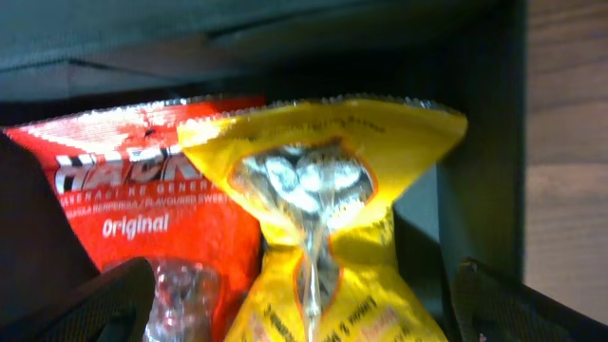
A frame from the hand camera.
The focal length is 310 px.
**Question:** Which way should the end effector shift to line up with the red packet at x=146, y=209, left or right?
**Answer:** left

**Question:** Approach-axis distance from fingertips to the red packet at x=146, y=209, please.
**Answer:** 45 mm

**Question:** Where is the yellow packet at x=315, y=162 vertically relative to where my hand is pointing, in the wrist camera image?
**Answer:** 25 mm up

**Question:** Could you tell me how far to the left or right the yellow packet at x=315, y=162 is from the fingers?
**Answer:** 5 mm right

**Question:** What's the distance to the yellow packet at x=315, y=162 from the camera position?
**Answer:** 117 mm

